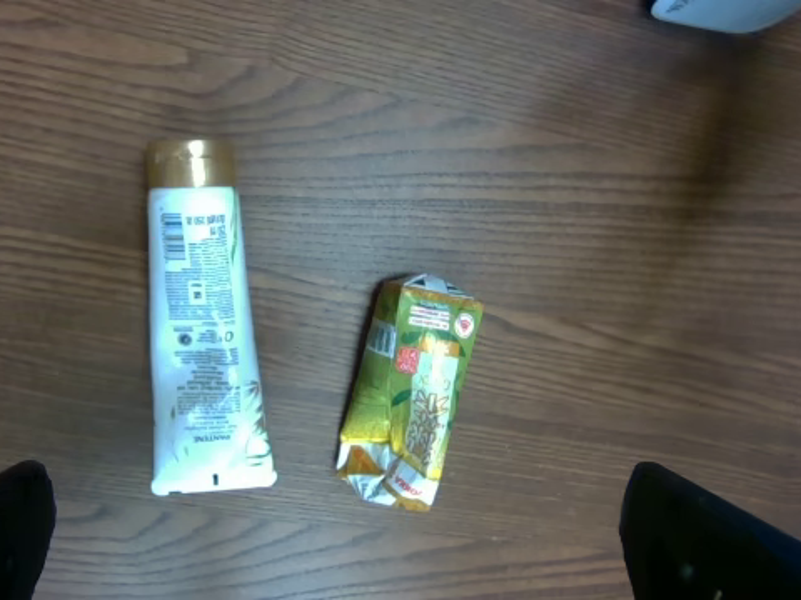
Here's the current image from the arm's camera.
Q1. If a grasp were aimed at the exact centre of this view, on which side of the white tube would the gripper close, left or right? Return JSON.
A1. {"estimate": "right"}

Q2. To find the white tube in the image after spotting the barcode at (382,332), should I look right or left? Return JSON.
A2. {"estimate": "left"}

